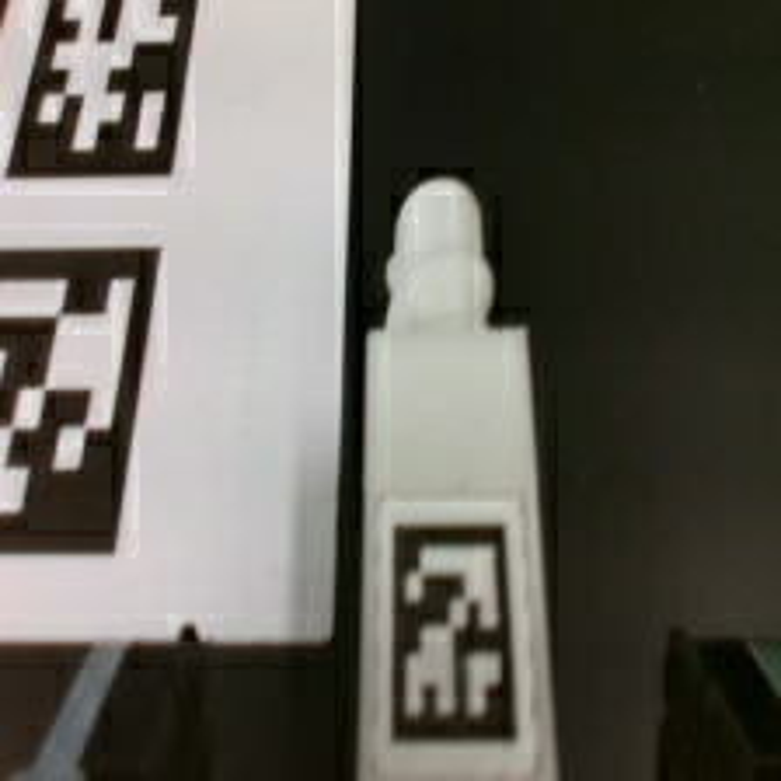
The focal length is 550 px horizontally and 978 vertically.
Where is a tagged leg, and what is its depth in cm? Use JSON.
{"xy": [444, 489], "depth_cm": 9.6}
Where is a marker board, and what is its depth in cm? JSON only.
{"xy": [176, 350], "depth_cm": 13.8}
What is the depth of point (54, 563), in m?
0.12
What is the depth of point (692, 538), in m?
0.12
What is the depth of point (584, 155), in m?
0.15
